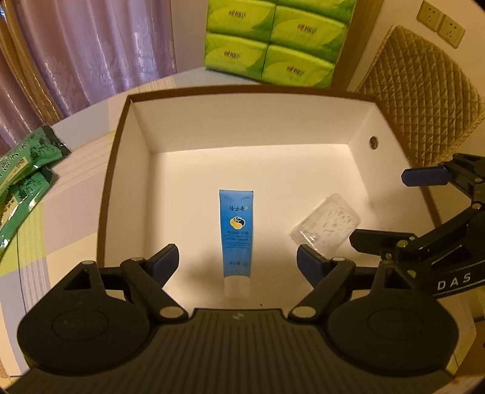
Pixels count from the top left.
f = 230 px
Operator: Jaw opening for the blue hand-cream tube at (235, 232) (millimetres)? Use a full sentence.
Robot: The blue hand-cream tube at (235, 232) is approximately 36mm in width.
Operator: For the brown-sided box at (107, 194) and the blue hand-cream tube at (235, 232), which is farther from the camera? Use a full sentence.
Robot: In terms of distance to the camera, between the brown-sided box at (107, 194) and the blue hand-cream tube at (235, 232) the larger belongs to the blue hand-cream tube.
Operator: The checked tablecloth at (61, 218) — depth (millimetres)? Use a full sentence.
Robot: From the viewpoint of this photo, the checked tablecloth at (61, 218) is 258mm away.
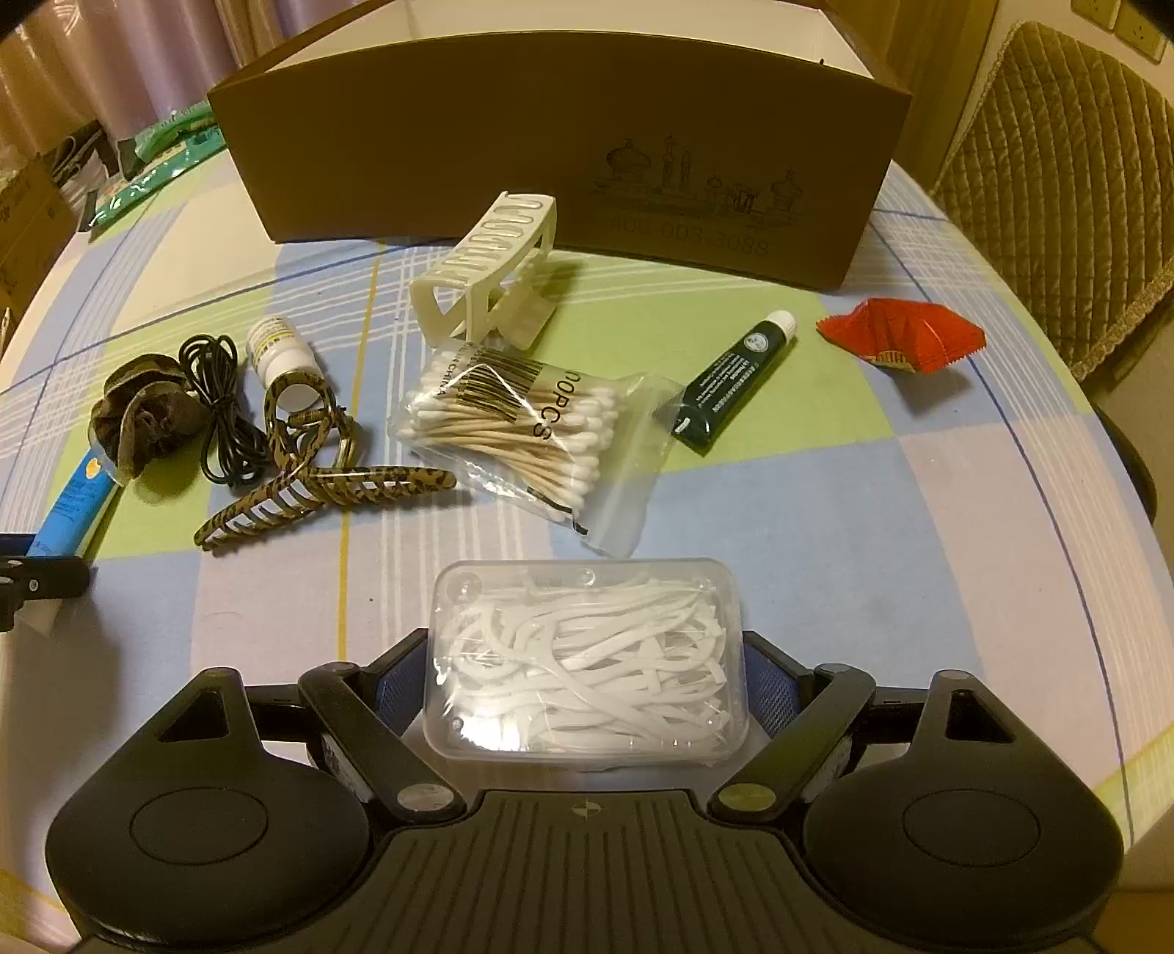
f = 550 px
Operator: Jaw opening for the dark green tube at (734, 375) (millimetres)? Use a full sentence.
Robot: The dark green tube at (734, 375) is approximately 19mm in width.
Operator: The red wrapper at (903, 335) — depth (millimetres)? Use a full sentence.
Robot: From the viewpoint of this photo, the red wrapper at (903, 335) is 189mm away.
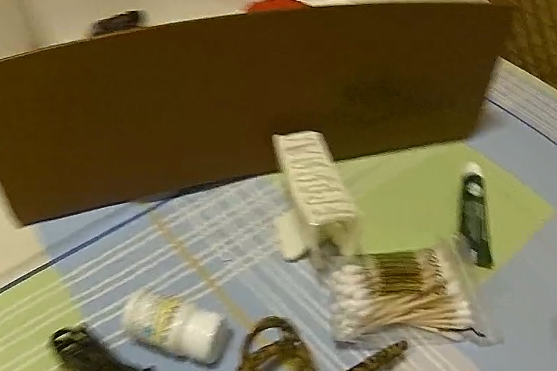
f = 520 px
Operator: Jaw opening for the white bottle at (174, 320) (millimetres)? Use a full sentence.
Robot: The white bottle at (174, 320) is approximately 28mm in width.
Operator: The cream comb-like clip at (314, 189) — depth (millimetres)? Use a full sentence.
Robot: From the viewpoint of this photo, the cream comb-like clip at (314, 189) is 263mm away.
